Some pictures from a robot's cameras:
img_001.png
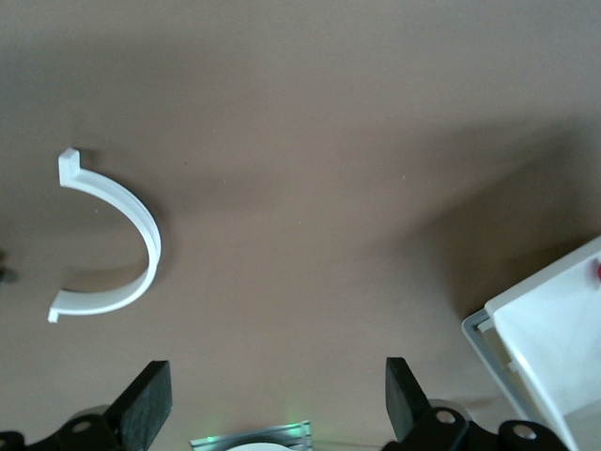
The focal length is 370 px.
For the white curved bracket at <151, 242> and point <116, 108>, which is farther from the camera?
the white curved bracket at <151, 242>

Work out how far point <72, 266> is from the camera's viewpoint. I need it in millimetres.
379 millimeters

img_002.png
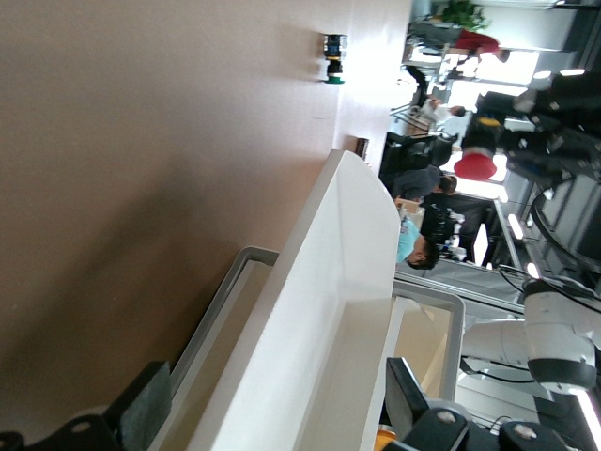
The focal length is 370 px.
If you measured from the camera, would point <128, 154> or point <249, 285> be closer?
point <128, 154>

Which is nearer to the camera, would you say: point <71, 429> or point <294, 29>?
point <71, 429>

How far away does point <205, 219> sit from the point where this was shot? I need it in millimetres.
396 millimeters

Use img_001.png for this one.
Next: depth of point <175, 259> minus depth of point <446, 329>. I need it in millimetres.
-129 millimeters

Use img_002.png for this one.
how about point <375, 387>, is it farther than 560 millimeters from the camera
no

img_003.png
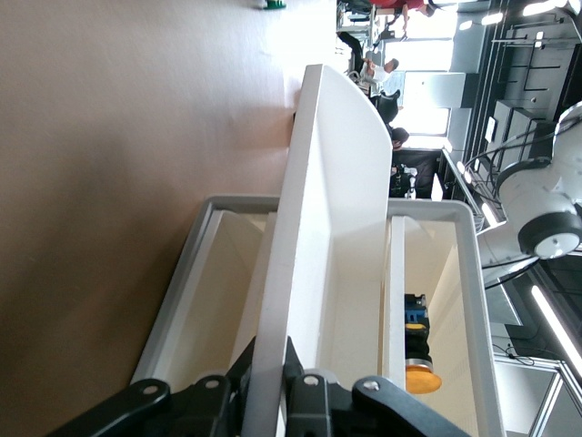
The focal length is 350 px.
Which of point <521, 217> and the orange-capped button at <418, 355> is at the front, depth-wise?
the orange-capped button at <418, 355>

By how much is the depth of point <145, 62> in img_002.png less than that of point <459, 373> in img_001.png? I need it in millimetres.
320 millimeters

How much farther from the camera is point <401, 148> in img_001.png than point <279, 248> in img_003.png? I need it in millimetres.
199 millimeters

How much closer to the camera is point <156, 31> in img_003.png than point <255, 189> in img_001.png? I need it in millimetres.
61 millimeters

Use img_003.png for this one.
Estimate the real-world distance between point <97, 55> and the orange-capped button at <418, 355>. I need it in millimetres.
330 millimeters

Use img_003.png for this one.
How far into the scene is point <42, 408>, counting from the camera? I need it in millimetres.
219 millimeters

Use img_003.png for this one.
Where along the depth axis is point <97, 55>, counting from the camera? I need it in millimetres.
240 millimeters

